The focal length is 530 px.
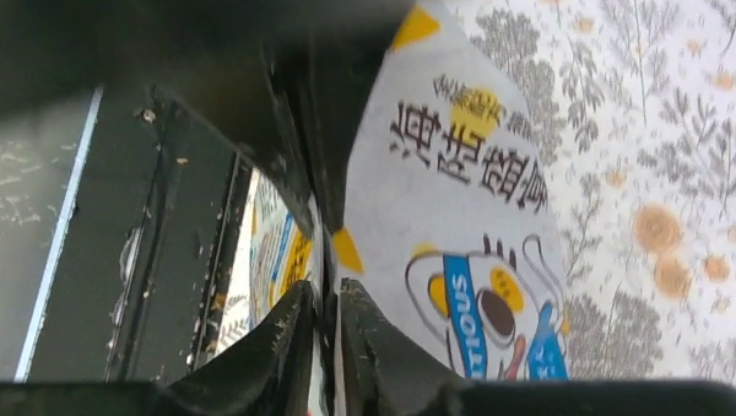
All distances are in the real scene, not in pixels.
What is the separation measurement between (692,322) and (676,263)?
0.155 feet

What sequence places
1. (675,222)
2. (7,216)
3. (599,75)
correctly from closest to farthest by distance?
(7,216), (675,222), (599,75)

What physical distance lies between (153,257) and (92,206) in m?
0.066

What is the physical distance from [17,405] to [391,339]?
75 millimetres

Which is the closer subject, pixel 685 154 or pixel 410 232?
pixel 410 232

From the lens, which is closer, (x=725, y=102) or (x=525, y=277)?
(x=525, y=277)

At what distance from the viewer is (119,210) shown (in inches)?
16.27

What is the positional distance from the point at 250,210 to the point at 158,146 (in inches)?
3.73

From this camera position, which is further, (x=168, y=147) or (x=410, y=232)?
(x=168, y=147)

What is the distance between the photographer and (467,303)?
22.0cm

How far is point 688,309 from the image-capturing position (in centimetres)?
43.5

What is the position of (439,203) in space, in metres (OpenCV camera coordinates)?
(0.030, -0.002, 0.233)

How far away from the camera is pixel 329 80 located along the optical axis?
0.112 meters

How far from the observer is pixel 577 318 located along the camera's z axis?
42.5cm

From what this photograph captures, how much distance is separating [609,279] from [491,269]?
24.3cm

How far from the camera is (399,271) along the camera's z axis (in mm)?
207

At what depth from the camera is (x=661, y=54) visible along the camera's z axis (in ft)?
1.630

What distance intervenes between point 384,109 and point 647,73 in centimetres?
36.9

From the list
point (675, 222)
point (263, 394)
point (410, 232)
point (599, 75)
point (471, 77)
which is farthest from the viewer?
point (599, 75)

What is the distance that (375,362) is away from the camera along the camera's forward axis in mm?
88

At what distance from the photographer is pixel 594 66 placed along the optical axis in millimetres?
488

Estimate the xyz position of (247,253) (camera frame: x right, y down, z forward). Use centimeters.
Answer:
(-9.7, 3.6, 41.6)

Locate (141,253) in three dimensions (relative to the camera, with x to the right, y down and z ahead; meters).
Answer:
(-0.180, 0.036, 0.407)
